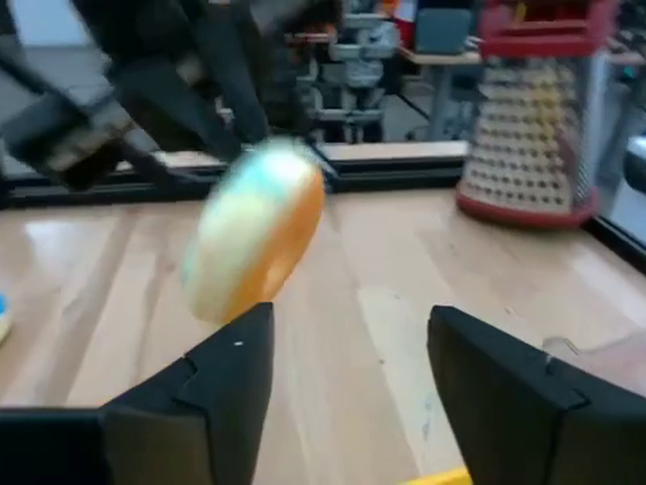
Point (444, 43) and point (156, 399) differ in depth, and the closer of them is point (156, 399).
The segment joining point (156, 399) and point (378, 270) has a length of 40.0 centimeters.
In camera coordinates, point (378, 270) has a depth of 45.2 centimeters.
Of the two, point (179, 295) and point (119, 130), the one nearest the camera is point (119, 130).
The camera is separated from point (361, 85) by 211.5 centimeters.
